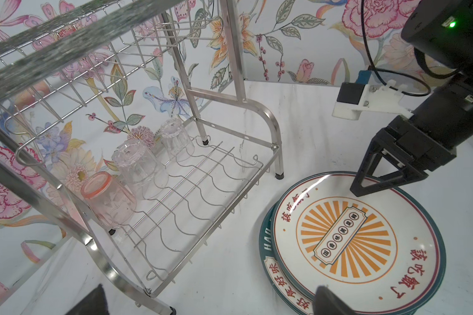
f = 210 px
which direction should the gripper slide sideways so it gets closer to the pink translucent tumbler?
left
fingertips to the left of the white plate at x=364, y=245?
Yes
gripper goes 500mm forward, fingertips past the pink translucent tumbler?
Yes
